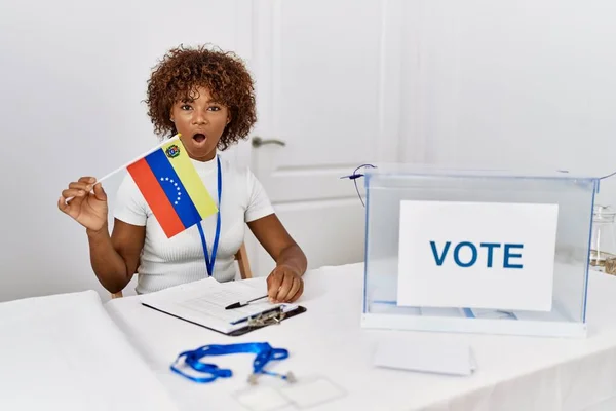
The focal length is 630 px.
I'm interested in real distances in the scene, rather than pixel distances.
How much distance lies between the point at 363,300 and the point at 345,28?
6.71 ft

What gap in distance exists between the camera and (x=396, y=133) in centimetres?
316

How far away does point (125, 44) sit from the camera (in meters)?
2.30

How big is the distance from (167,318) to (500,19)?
206cm

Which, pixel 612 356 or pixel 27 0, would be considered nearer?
pixel 612 356

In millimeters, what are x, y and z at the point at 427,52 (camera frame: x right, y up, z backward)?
(568, 724, -3012)

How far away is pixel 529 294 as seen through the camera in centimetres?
109

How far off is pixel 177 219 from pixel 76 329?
0.35 m

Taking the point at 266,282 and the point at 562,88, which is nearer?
the point at 266,282

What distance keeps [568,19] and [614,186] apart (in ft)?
2.14

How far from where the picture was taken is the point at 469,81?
9.15ft

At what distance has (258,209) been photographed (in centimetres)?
174

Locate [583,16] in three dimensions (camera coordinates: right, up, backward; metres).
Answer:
(1.00, 0.69, -2.31)

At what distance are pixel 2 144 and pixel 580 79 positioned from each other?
2.04 metres

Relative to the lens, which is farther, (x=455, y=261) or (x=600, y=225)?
(x=600, y=225)

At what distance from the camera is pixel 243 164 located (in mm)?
2660

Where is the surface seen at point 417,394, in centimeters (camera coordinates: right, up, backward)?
(15, -26, -87)

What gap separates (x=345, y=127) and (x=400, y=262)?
1943 millimetres

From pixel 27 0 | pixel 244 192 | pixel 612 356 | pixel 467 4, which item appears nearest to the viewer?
pixel 612 356

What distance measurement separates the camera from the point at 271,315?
3.78 feet

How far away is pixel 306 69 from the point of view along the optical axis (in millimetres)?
2807

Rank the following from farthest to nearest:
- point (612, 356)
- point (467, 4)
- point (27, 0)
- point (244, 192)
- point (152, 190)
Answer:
point (467, 4) → point (27, 0) → point (244, 192) → point (152, 190) → point (612, 356)

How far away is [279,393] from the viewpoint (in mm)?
854
